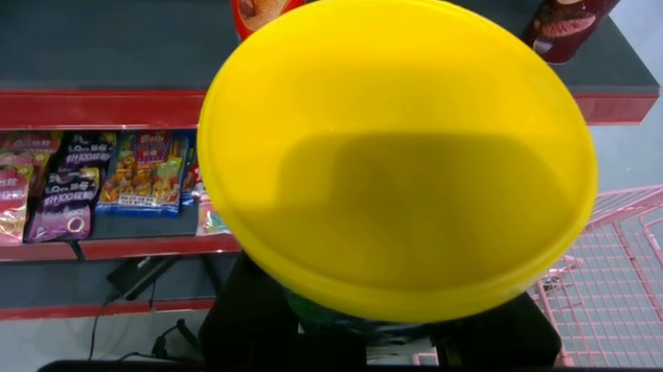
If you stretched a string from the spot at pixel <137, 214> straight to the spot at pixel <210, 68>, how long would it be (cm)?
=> 47.6cm
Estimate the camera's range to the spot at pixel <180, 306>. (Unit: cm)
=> 102.2cm
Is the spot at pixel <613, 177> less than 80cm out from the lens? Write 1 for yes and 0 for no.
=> 0
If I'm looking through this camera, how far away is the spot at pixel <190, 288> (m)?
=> 1.031m
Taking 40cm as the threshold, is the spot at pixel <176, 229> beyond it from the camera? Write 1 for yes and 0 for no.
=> 1
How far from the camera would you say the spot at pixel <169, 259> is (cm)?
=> 104.5cm
